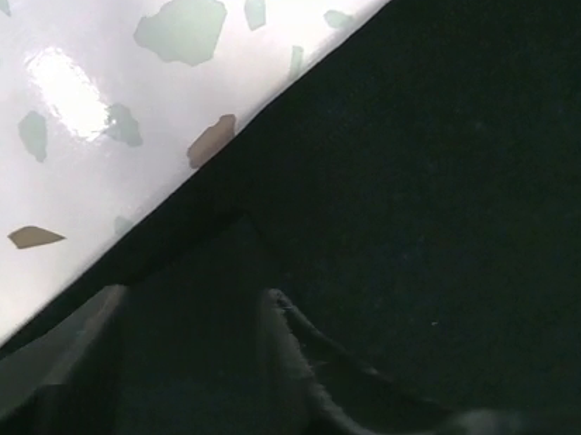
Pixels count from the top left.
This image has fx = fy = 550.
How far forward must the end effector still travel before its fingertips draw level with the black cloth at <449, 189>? 0.04m
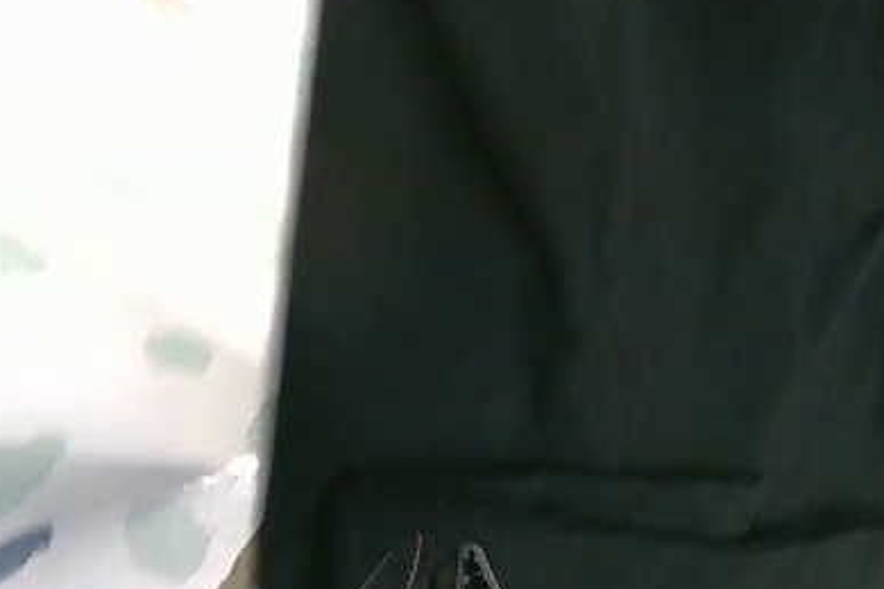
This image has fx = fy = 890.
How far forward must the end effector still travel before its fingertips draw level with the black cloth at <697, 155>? 0.09m
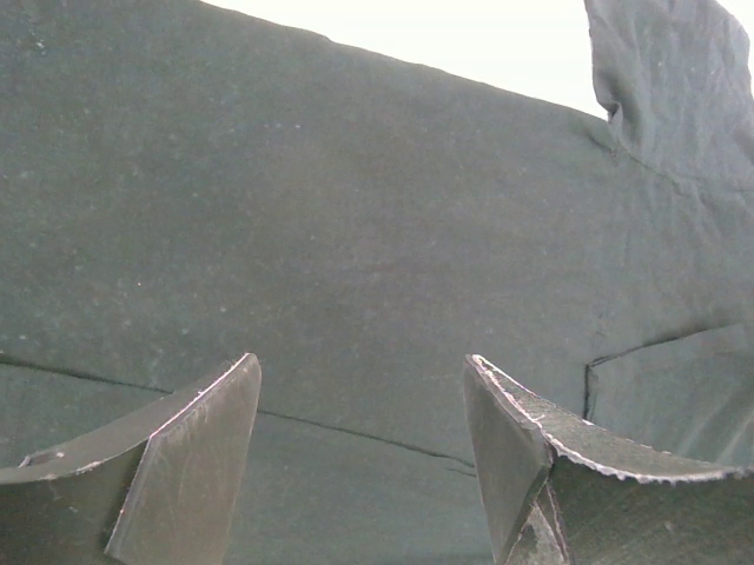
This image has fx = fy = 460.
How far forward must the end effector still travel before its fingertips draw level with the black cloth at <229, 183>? 0.13m
